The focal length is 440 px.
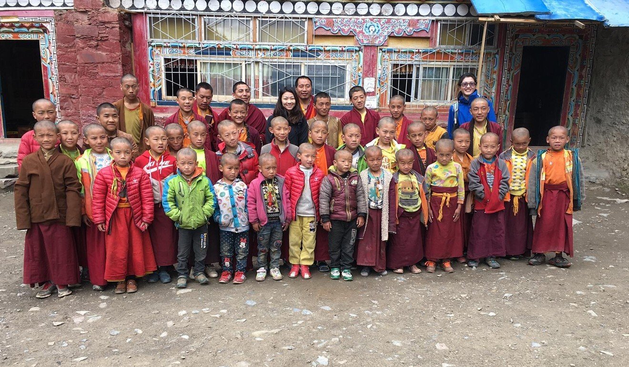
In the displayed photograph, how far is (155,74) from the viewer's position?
7023 mm

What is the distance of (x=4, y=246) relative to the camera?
4953 millimetres

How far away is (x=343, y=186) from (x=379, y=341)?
1.41m

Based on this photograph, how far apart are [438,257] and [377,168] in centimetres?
110

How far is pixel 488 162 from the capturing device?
432 cm

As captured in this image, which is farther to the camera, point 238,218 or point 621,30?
point 621,30

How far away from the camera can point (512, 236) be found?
4.52 m

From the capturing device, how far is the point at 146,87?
708 centimetres

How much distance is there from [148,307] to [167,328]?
0.42 meters

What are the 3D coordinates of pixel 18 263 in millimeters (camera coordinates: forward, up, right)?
(4453, -800, -2964)

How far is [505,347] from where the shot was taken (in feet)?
9.75

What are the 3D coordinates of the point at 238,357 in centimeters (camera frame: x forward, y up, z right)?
(286, -112, -49)

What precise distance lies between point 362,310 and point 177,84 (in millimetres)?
5107

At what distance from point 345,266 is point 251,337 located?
1303 millimetres

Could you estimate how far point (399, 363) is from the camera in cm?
280

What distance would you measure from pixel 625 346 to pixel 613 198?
4.90 meters

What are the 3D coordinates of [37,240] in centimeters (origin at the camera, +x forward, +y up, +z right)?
(370, -48, -231)

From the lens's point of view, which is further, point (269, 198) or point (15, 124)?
point (15, 124)

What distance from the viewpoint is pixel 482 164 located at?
4309mm

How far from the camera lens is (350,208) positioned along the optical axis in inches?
156

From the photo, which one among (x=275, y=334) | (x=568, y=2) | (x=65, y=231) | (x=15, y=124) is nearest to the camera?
(x=275, y=334)

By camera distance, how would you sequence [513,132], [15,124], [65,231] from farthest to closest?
[15,124] → [513,132] → [65,231]

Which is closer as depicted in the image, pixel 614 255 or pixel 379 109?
pixel 614 255
